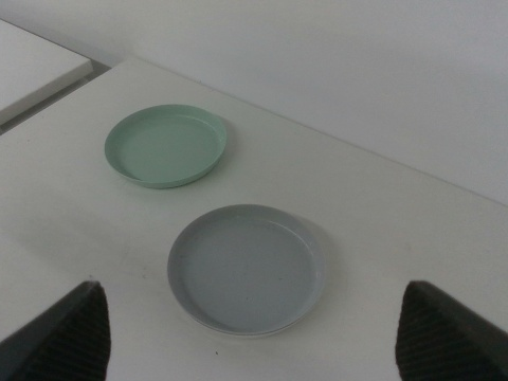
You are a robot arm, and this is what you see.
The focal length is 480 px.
Is the width of the grey bowl near (246, 262) above 30 centimeters?
A) No
B) Yes
Answer:
A
If I'm looking through this camera, how far away is the mint green bowl near (166, 143)?
A) 74.0 centimeters
B) 107.3 centimeters
Answer:
A
